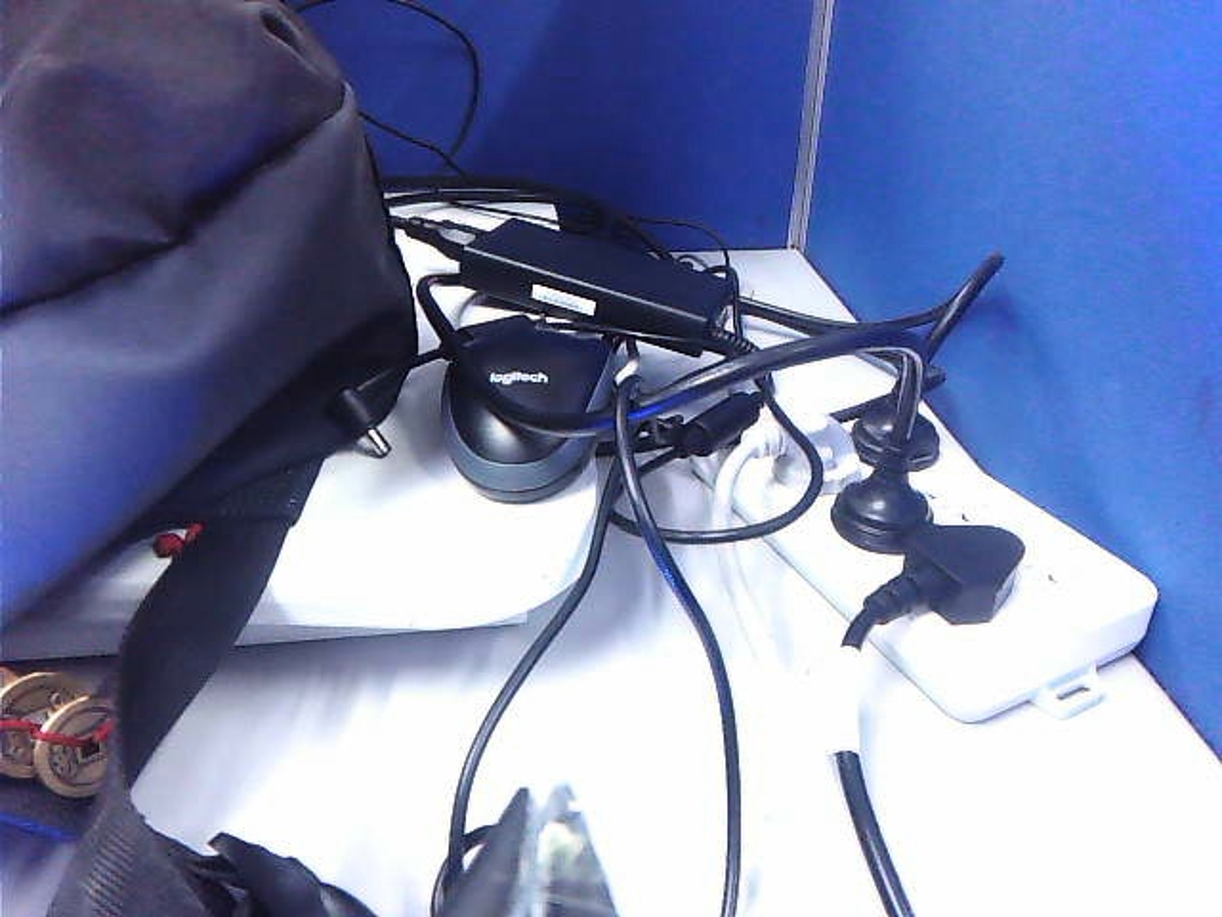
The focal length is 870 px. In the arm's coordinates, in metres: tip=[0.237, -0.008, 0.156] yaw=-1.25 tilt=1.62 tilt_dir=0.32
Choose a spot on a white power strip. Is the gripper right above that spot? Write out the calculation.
White power strip: at (990, 667)
Going straight down, the gripper lands: below the picture
Offset right in the picture ~ 0.129 m
Offset up in the picture ~ 0.164 m
Picture right, in the arm's axes = (cos(yaw), sin(yaw)) = (cos(-1.25), sin(-1.25)) = (0.315, -0.949)
Picture up, in the arm's axes = (-sin(yaw), cos(yaw)) = (0.949, 0.315)
Move = offset right * picture right + offset up * picture up = 0.129 * (0.315, -0.949) + 0.164 * (0.949, 0.315) = (0.196, -0.071) m
Goal = tip + move = (0.237, -0.008) + (0.196, -0.071) = (0.433, -0.079) m
Length of the move = sqrt(0.196**2 + (-0.071)**2) = 0.208 m
Lined up (within 0.02 m)? 0.208 >= 0.02, so no
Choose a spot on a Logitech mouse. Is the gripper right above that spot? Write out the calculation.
Logitech mouse: at (501, 447)
Going straight down, the gripper lands: below the picture
Offset right in the picture ~ -0.037 m
Offset up in the picture ~ 0.190 m
Picture right, in the arm's axes = (cos(yaw), sin(yaw)) = (cos(-1.25), sin(-1.25)) = (0.315, -0.949)
Picture up, in the arm's axes = (-sin(yaw), cos(yaw)) = (0.949, 0.315)
Move = offset right * picture right + offset up * picture up = -0.037 * (0.315, -0.949) + 0.190 * (0.949, 0.315) = (0.169, 0.095) m
Goal = tip + move = (0.237, -0.008) + (0.169, 0.095) = (0.406, 0.087) m
Length of the move = sqrt(0.169**2 + 0.095**2) = 0.194 m
Lined up (within 0.02 m)? 0.194 >= 0.02, so no
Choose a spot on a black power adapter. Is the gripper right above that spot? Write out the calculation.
Black power adapter: at (602, 276)
Going straight down, the gripper lands: below the picture
Offset right in the picture ~ -0.009 m
Offset up in the picture ~ 0.333 m
Picture right, in the arm's axes = (cos(yaw), sin(yaw)) = (cos(-1.25), sin(-1.25)) = (0.315, -0.949)
Picture up, in the arm's axes = (-sin(yaw), cos(yaw)) = (0.949, 0.315)
Move = offset right * picture right + offset up * picture up = -0.009 * (0.315, -0.949) + 0.333 * (0.949, 0.315) = (0.313, 0.113) m
Goal = tip + move = (0.237, -0.008) + (0.313, 0.113) = (0.550, 0.105) m
Length of the move = sqrt(0.313**2 + 0.113**2) = 0.333 m
Lined up (within 0.02 m)? 0.333 >= 0.02, so no
